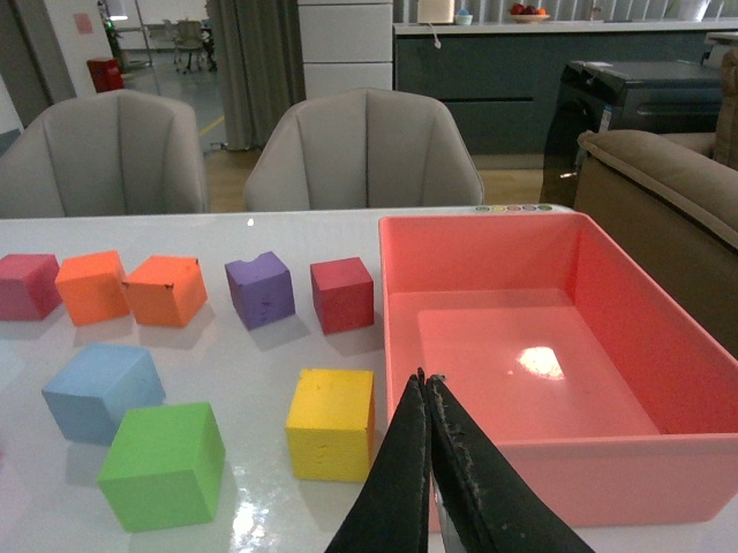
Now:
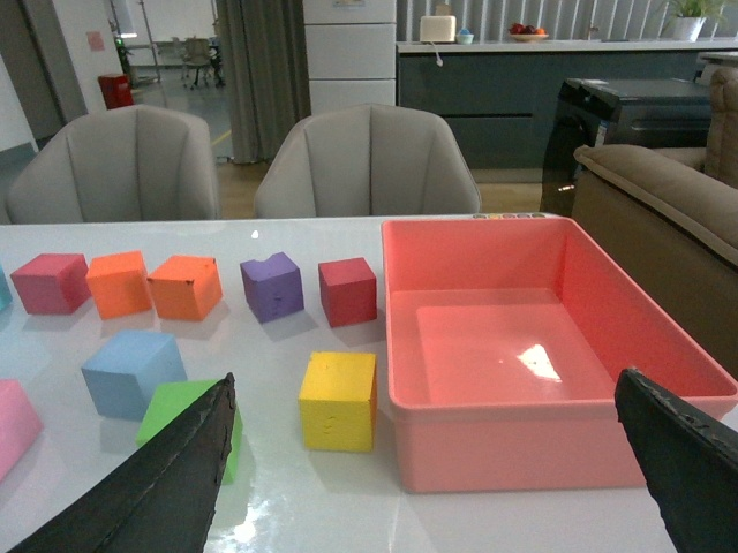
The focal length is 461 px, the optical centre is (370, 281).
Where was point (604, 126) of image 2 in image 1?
[609, 110]
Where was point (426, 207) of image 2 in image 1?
[425, 198]
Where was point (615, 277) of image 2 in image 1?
[637, 281]
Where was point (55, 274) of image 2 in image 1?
[22, 278]
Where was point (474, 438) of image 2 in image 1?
hidden
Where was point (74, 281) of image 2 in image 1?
[44, 285]
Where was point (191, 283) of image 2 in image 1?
[171, 288]
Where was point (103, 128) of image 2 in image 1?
[83, 115]
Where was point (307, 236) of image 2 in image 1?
[299, 231]
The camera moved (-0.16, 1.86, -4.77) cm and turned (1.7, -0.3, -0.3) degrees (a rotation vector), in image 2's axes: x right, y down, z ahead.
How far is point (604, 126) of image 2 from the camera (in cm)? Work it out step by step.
Match in image 1: (609, 110)
Lens distortion: small
Without the rotation = (609, 110) rotated by (-1.7, 0.3, 0.3) degrees = (610, 126)
Parallax in x = 610 - 604 = 6 px, too small to triangulate
Depth ≈ 173.7 cm
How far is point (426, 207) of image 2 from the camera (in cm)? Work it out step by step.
Match in image 1: (425, 198)
Lens distortion: small
Without the rotation = (425, 198) rotated by (-1.7, 0.3, 0.3) degrees = (428, 212)
Parallax in y = 212 - 207 = 5 px, too small to triangulate
Depth ≈ 102.3 cm
